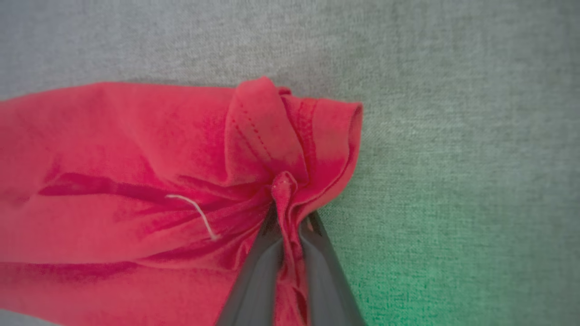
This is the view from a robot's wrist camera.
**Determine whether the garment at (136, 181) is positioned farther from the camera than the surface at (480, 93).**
Yes.

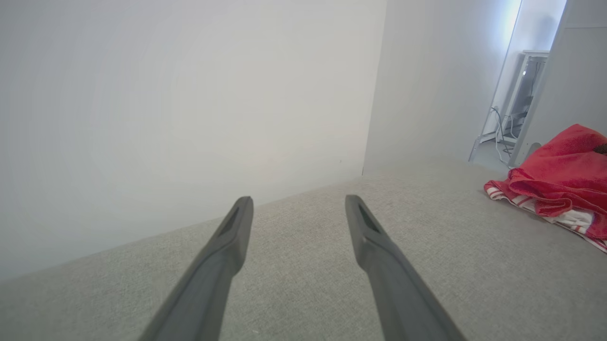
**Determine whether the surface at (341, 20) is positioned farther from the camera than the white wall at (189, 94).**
Yes.

